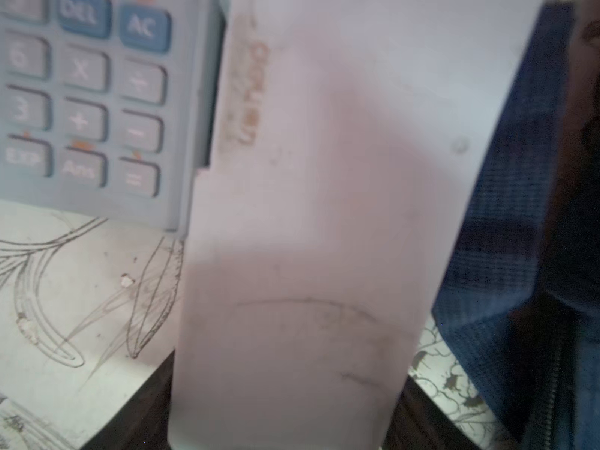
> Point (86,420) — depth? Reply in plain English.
9.6 centimetres or so.
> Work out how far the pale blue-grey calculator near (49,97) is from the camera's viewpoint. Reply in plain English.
Maybe 5.6 centimetres.
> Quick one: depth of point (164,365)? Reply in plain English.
8.3 centimetres from the camera.
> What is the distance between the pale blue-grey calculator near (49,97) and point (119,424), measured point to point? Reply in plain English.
Around 7.8 centimetres, point to point.
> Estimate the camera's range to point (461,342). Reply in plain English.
Approximately 10.2 centimetres.
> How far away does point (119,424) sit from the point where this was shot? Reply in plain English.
6.1 centimetres, roughly.
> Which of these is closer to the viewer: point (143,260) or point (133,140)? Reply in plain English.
Closer: point (133,140)
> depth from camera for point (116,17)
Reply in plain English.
About 5.5 centimetres from the camera.
